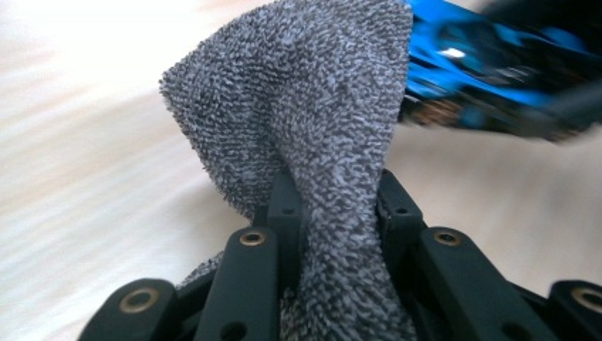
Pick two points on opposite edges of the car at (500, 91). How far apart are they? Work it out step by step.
Actual size ≈ 5.3 cm
Edges: (496, 132), (509, 26)
Apparent size = √((509 − 496)² + (132 − 26)²) = 107 px
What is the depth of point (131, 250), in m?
0.149
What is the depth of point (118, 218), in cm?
15.3
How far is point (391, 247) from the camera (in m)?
0.071
